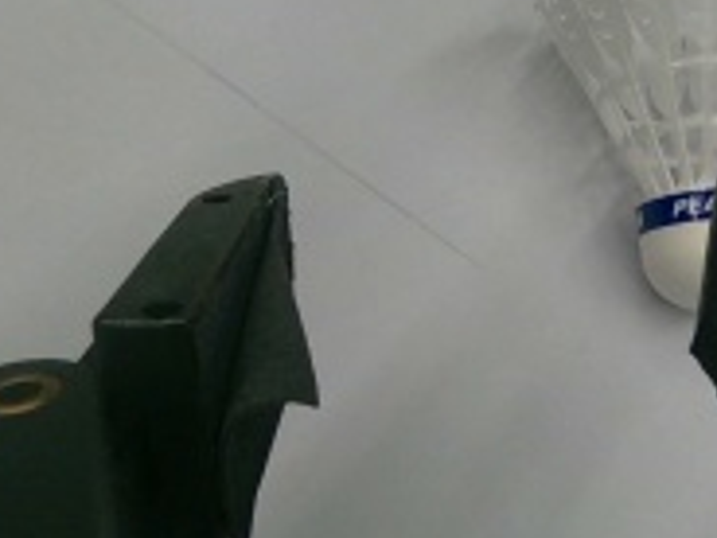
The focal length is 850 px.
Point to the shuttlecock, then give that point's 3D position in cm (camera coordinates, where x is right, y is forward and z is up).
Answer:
(687,44), at (6.3, 15.7, 4.3)

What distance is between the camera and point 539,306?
0.579 ft

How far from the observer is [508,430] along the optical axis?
0.540 feet

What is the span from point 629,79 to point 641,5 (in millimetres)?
14

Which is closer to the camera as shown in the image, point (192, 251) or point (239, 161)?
point (192, 251)

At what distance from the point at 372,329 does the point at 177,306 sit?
0.307 ft

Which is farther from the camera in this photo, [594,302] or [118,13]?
[118,13]

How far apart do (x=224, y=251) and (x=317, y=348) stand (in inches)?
3.15

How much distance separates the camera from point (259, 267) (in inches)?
4.01

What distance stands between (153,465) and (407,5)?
0.155 metres

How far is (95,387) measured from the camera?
0.079 m

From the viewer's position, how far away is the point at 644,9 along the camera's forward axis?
0.158 meters

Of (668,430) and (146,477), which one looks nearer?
(146,477)

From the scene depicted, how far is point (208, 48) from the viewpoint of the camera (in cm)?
20.1

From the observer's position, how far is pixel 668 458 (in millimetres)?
163

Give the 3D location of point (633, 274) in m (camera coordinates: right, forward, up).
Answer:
(0.060, 0.180, -0.001)

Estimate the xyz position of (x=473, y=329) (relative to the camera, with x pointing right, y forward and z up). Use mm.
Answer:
(24, 174, -13)

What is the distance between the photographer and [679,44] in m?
0.157
